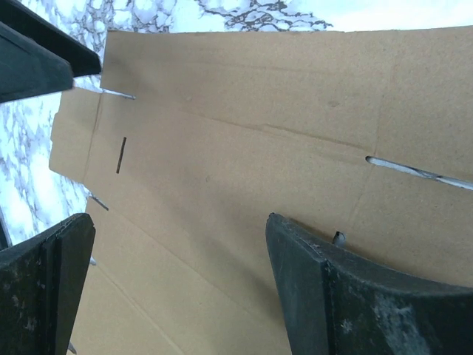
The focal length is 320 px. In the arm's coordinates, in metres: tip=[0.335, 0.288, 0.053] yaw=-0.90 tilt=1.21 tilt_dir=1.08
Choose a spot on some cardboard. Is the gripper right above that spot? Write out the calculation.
Cardboard: at (247, 132)
Spot straight below the gripper: (230, 221)
Offset right in the image: about 0.014 m
Offset up in the image: about 0.046 m
Image right, in the arm's axes = (cos(yaw), sin(yaw)) = (cos(-0.90), sin(-0.90)) = (0.622, -0.783)
Image up, in the arm's axes = (-sin(yaw), cos(yaw)) = (0.783, 0.622)
Move = offset right * image right + offset up * image up = 0.014 * (0.622, -0.783) + 0.046 * (0.783, 0.622) = (0.045, 0.018) m
Goal = tip + move = (0.335, 0.288) + (0.045, 0.018) = (0.380, 0.306) m
Distance to move = sqrt(0.045^2 + 0.018^2) = 0.048 m
Lined up (within 0.02 m)? 0.048 >= 0.02, so no
